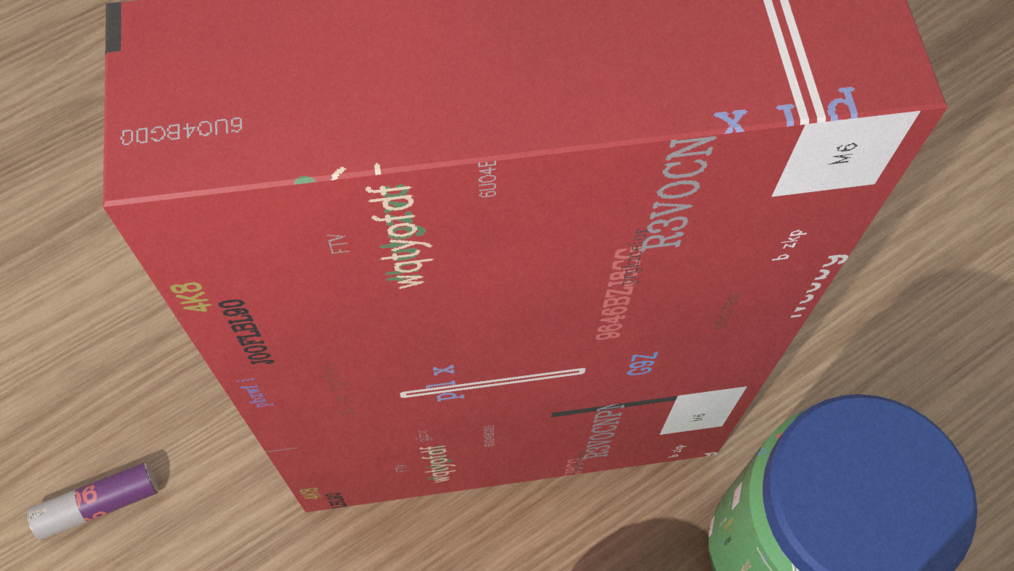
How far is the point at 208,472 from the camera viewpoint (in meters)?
0.463

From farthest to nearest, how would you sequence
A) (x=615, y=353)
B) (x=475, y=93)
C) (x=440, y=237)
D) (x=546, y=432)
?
1. (x=546, y=432)
2. (x=615, y=353)
3. (x=440, y=237)
4. (x=475, y=93)

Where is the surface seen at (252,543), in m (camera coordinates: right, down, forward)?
(-0.106, 0.108, 0.451)

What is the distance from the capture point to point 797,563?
0.355 meters

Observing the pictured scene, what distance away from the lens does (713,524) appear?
443mm

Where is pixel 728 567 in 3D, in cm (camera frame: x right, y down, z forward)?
(8.6, 10.9, 41.6)

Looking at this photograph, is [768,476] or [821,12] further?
[768,476]

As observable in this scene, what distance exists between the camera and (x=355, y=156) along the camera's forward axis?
22.3cm

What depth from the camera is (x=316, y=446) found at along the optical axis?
0.377 m

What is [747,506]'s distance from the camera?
0.378 metres

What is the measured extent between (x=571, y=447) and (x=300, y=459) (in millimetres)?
106

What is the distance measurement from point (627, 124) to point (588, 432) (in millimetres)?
204

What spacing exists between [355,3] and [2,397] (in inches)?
12.71

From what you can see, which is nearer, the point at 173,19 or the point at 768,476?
the point at 173,19

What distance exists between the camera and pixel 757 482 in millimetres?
376

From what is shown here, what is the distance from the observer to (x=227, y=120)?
226 mm

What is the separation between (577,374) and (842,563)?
0.342ft

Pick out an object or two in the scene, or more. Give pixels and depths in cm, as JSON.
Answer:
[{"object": "jar", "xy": [848, 495], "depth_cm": 35.6}]
